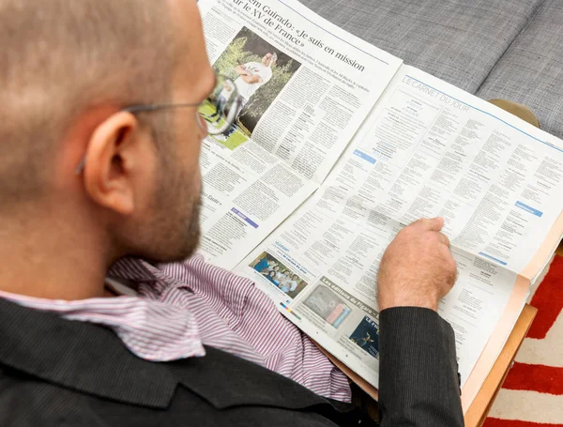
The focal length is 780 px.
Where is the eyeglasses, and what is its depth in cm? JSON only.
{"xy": [206, 110], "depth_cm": 54.0}
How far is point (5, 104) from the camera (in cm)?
42.1
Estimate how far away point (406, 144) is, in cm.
68.6
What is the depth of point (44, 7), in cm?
42.5
